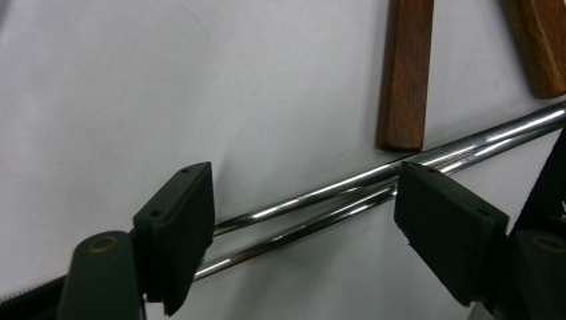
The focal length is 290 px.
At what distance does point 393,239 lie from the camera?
0.115 meters

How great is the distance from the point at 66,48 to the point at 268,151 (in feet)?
0.278

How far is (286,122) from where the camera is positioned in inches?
4.37

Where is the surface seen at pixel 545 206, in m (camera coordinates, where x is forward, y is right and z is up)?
(0.115, 0.105, -0.018)

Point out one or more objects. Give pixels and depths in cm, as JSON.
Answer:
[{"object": "worktop", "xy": [134, 100], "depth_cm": 10.9}]

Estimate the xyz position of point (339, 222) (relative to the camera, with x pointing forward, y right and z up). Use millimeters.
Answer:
(114, 22, -24)

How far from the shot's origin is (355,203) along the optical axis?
113 millimetres

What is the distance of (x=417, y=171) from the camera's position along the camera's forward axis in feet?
0.277

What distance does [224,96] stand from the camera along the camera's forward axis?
4.32 inches

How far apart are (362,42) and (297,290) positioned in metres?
0.100

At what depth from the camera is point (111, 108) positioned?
109 mm

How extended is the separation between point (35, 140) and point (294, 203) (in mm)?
102

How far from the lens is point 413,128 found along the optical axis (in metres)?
0.104

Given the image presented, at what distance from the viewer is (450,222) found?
0.070 meters

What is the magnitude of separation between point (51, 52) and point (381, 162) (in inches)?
5.17

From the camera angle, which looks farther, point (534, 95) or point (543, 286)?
point (534, 95)
